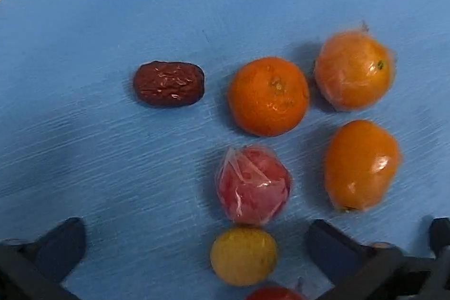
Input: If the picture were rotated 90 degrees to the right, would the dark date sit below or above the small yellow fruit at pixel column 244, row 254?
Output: above
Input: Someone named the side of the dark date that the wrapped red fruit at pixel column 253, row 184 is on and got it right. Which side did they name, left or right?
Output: right
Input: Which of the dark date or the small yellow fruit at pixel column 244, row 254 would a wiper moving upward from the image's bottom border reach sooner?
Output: the small yellow fruit
